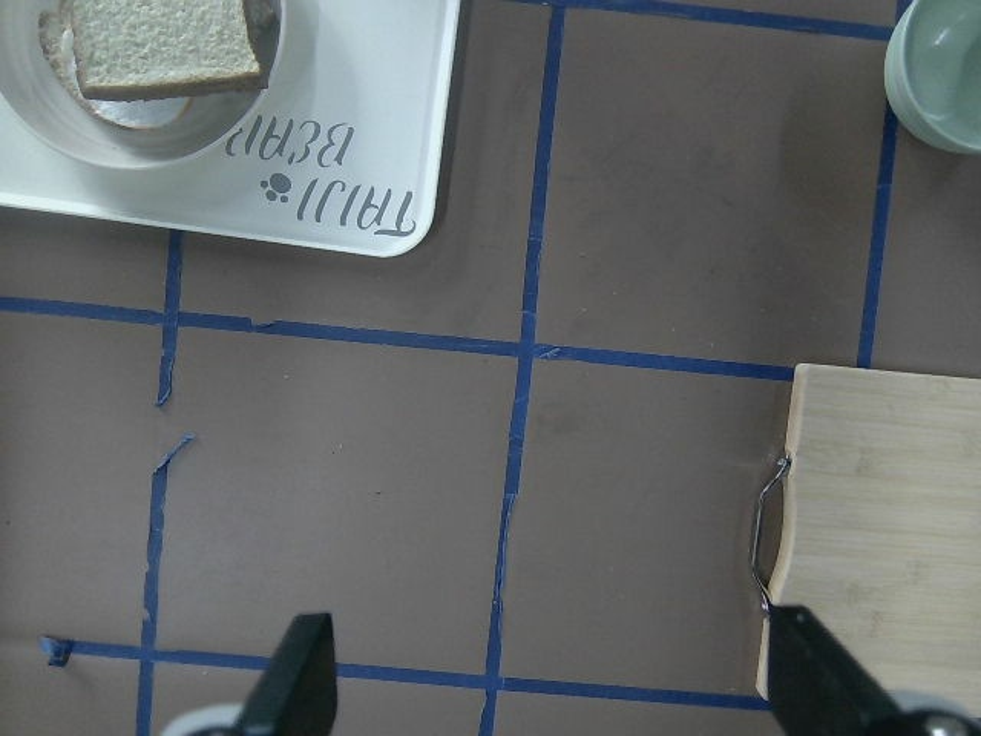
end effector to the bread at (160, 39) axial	0.300 m.
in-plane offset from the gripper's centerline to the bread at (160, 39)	0.217 m to the left, then 0.227 m up.
